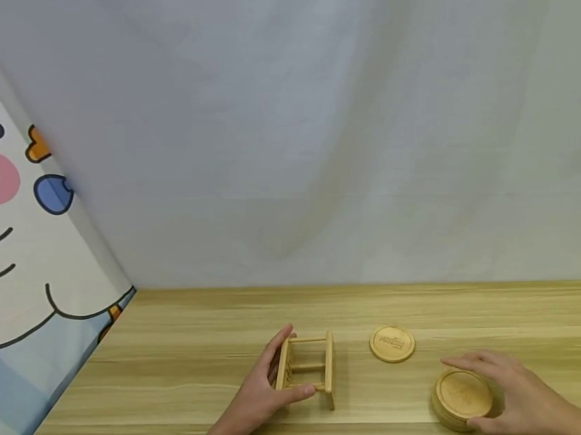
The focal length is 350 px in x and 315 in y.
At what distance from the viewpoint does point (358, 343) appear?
613 mm

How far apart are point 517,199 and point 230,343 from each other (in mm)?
609

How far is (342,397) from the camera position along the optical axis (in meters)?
0.544

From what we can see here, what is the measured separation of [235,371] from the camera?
2.058 feet

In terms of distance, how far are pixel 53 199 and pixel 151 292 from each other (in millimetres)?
279

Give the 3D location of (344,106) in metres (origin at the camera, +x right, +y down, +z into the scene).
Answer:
(0.088, -0.199, 0.569)

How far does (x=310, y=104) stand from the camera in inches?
22.80

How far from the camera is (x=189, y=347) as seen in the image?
0.688 metres

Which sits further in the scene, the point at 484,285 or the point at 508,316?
the point at 484,285

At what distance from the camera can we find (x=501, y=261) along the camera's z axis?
660 millimetres

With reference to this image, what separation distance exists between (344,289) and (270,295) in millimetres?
157

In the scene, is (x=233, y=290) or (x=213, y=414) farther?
(x=233, y=290)

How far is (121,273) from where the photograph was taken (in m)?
0.823

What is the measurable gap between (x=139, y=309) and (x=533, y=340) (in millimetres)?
764

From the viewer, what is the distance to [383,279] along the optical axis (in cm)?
72.6

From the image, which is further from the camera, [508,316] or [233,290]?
[233,290]

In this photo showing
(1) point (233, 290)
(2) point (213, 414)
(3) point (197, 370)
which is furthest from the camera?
(1) point (233, 290)

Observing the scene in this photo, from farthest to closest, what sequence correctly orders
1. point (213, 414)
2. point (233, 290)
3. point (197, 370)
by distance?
point (233, 290)
point (197, 370)
point (213, 414)

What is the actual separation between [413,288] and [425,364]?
7.18 inches

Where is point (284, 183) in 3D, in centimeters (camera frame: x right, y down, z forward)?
(-0.8, -7.0, 67.0)

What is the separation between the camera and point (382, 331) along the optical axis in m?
0.619

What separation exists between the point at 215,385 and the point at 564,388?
21.77 inches

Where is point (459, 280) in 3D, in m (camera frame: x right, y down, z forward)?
(0.355, 0.147, 0.695)
